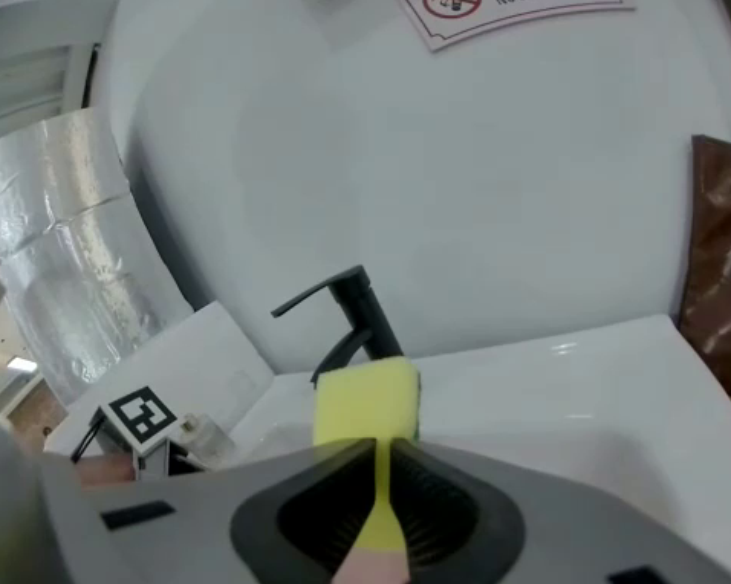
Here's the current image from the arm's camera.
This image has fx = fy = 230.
The photo places pixel (262,398) at a depth of 462 millimeters.
From the viewpoint of this photo, pixel (454,401) is 240 millimeters away.
Pixel (265,171) lies at roughly 347 millimeters from the camera.
When pixel (294,173) and pixel (251,402) are compared by distance to the camera, the closer is pixel (294,173).
Pixel (511,136) lies at roughly 201 millimeters from the camera.
The scene depth at pixel (274,344) is 508 millimeters.
